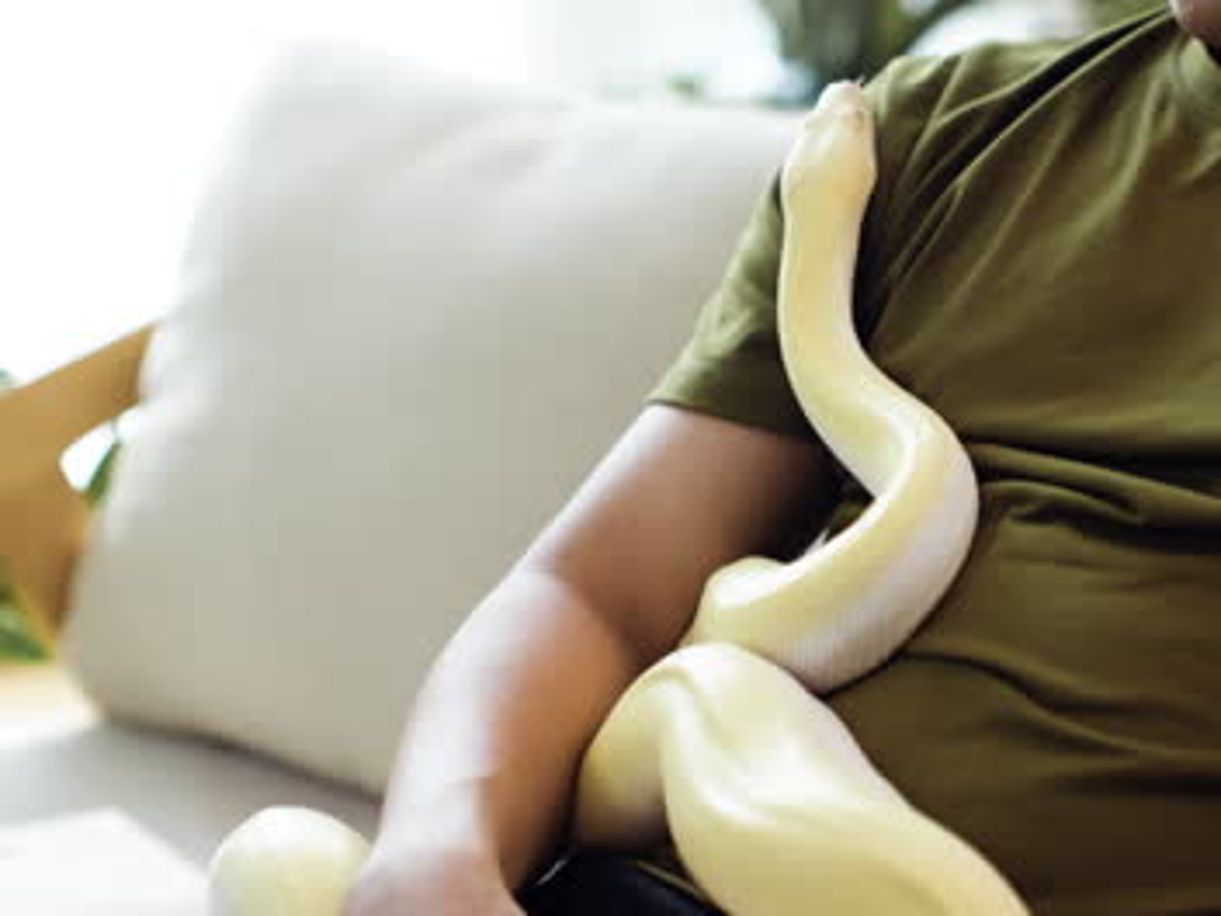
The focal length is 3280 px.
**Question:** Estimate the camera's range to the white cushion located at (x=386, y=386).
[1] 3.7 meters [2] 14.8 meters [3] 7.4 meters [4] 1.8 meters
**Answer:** 4

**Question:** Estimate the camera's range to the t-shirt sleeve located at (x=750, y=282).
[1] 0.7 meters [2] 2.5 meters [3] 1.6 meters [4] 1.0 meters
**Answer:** 3

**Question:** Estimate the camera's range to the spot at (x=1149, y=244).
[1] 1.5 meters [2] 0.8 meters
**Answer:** 1

